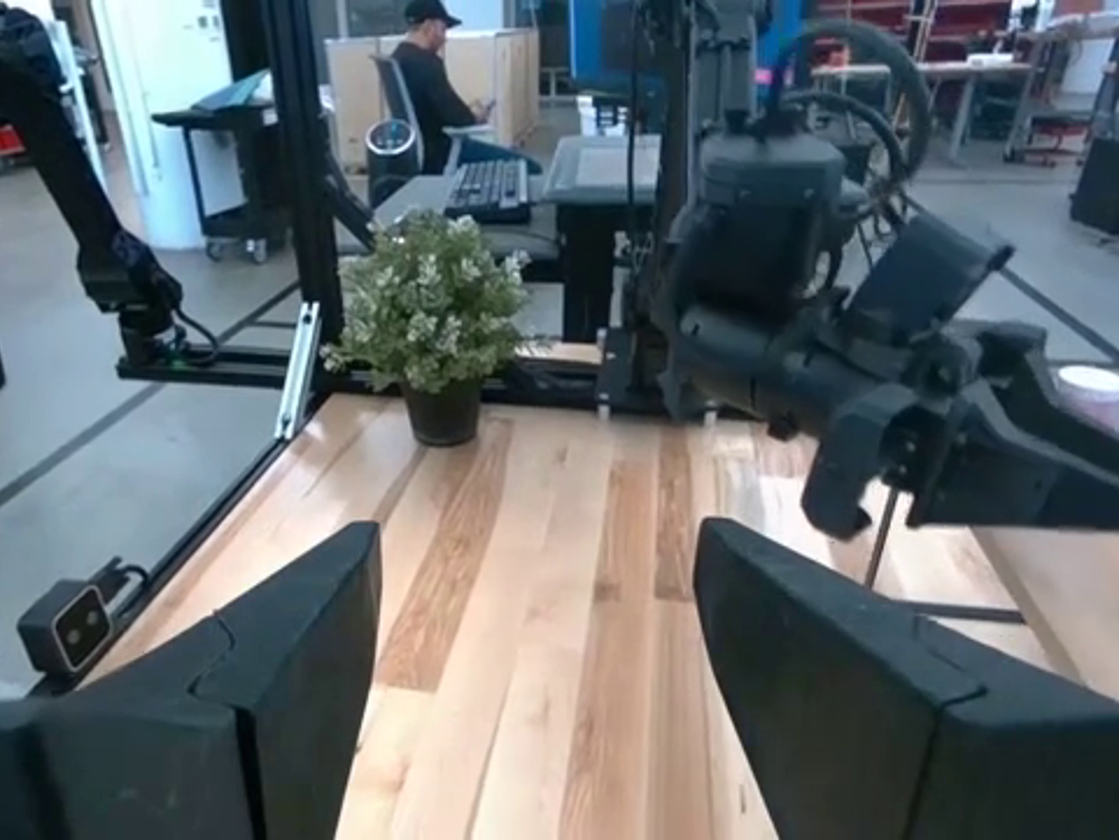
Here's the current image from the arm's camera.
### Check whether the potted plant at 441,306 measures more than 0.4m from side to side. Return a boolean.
False

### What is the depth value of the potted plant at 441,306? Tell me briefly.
0.643m.

